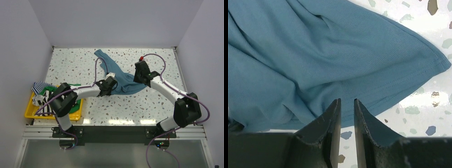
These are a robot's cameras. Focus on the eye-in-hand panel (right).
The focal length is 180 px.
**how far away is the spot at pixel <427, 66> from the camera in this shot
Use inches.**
8.7 in.

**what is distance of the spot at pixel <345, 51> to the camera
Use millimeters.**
229 mm.

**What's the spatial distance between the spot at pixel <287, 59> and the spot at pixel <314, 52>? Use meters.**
0.036 m.

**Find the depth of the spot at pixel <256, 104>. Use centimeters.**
26.2 cm.

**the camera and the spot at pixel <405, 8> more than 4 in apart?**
Yes.

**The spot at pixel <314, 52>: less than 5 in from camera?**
No.

